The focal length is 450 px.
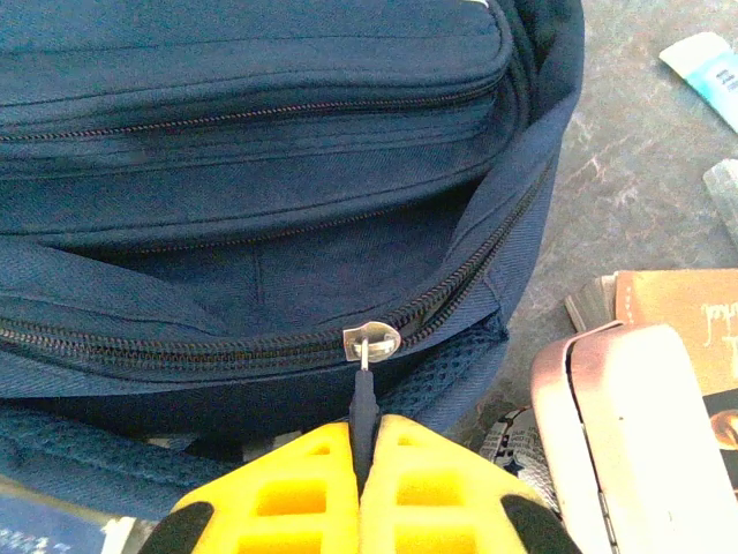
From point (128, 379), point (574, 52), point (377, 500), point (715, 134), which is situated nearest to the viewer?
point (377, 500)

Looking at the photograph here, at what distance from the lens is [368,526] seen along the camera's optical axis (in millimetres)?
58

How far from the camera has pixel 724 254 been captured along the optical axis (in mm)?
298

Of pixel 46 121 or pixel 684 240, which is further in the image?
pixel 684 240

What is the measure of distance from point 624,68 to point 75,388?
1.430 feet

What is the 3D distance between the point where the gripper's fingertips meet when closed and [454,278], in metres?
0.060

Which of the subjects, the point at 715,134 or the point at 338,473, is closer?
the point at 338,473

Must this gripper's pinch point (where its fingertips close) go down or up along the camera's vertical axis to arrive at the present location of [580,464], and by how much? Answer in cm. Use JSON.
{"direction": "down", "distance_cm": 2.2}

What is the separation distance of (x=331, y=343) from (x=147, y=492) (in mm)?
77

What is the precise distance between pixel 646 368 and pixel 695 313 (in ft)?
0.401

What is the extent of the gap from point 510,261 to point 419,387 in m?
0.050

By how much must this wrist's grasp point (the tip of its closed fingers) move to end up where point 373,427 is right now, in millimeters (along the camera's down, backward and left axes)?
(-7, 8, -1)

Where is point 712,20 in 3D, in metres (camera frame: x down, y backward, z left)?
(-0.265, -0.464, -0.359)

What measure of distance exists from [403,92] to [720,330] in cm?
21.3

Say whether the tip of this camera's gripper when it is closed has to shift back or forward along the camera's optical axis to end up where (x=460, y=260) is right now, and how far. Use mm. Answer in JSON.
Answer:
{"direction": "forward", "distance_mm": 47}

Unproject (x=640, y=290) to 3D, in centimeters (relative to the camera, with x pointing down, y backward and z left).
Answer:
(0.6, -22.3, -13.7)

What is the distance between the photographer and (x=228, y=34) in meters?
0.140

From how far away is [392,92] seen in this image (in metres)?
0.164

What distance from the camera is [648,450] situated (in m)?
0.133

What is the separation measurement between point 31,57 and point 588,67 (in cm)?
37.1

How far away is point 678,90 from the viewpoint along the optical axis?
38.0 centimetres

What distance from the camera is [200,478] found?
0.461 ft

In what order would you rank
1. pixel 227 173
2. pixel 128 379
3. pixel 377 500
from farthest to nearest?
pixel 227 173 > pixel 128 379 > pixel 377 500

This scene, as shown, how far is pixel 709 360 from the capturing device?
0.748ft

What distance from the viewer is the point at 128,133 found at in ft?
0.435

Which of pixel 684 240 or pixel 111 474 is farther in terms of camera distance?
pixel 684 240

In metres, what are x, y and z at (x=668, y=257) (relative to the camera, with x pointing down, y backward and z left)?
(-0.013, -0.282, -0.191)
